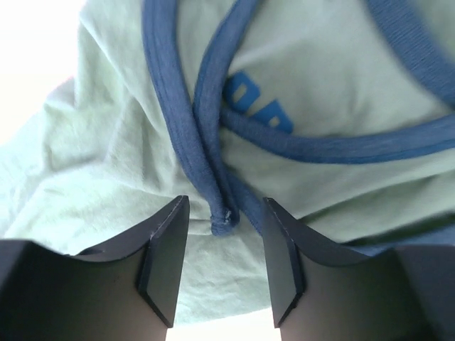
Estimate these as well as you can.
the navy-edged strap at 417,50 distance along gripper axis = 4.0 centimeters
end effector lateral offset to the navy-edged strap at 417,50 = 8.8 centimeters right
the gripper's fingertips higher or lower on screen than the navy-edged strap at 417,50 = lower
